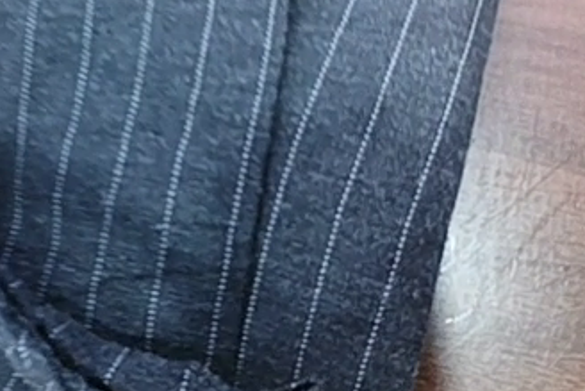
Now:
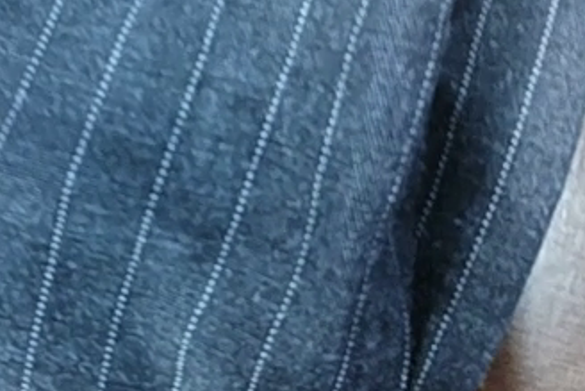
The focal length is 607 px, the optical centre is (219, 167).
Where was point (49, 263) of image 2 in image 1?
out of view
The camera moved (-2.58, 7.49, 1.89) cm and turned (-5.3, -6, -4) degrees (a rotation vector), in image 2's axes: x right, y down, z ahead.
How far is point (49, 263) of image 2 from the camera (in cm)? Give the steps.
Match in image 1: out of view, so can't triangulate
Depth by eye ≈ 10.5 cm
